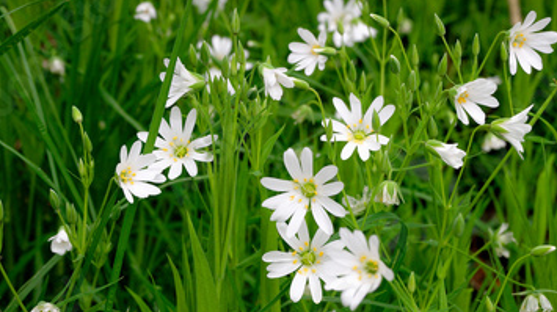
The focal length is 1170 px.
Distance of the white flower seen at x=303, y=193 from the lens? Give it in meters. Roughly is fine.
0.33 m.
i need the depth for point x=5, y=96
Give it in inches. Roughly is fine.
17 in.
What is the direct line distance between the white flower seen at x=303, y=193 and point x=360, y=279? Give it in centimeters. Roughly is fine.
3 cm.
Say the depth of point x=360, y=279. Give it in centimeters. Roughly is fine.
31 cm.
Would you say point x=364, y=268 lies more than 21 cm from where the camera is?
Yes.
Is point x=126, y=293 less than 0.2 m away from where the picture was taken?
No.
